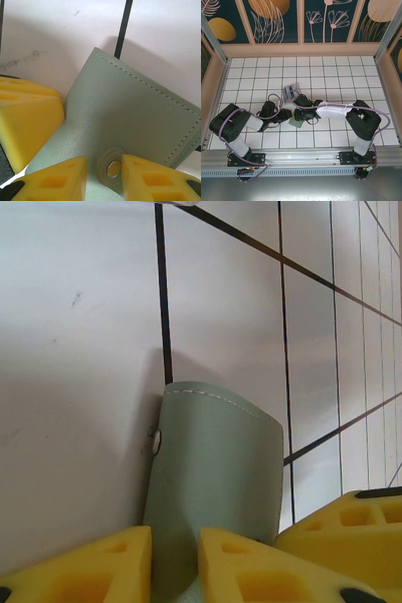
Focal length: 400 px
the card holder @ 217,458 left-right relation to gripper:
Right.
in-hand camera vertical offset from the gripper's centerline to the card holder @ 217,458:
Up: 0.01 m.
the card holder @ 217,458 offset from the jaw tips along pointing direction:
0.02 m.
